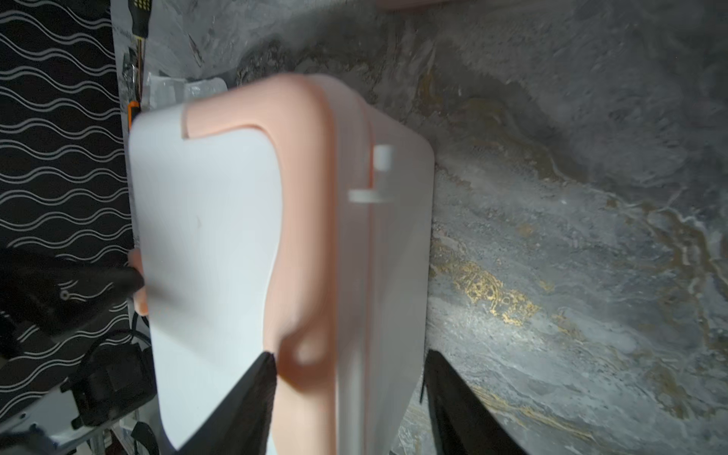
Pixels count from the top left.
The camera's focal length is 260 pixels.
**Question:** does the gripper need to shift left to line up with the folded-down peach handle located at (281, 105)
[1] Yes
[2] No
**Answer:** [1]

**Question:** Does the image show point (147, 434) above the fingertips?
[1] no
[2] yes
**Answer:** [1]

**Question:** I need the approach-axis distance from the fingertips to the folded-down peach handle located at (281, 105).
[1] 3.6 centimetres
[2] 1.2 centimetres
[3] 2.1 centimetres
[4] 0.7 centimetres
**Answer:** [1]

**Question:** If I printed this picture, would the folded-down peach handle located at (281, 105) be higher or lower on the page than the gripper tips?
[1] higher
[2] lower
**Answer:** [1]

